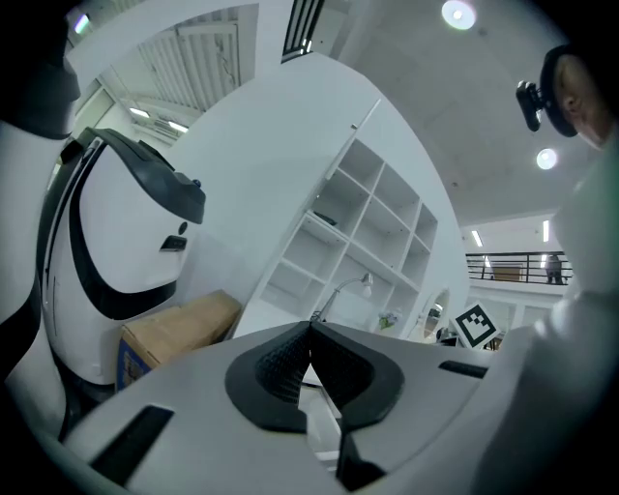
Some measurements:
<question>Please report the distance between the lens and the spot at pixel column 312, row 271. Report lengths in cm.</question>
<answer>91.6</answer>
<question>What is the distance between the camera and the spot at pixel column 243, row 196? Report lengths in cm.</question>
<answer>84.0</answer>
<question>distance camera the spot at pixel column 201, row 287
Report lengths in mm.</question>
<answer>758</answer>
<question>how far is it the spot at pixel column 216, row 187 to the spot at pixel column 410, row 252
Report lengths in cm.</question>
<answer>152.8</answer>
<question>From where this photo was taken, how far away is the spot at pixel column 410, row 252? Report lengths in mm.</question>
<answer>1074</answer>
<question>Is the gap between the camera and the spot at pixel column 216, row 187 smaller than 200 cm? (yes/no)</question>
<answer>yes</answer>
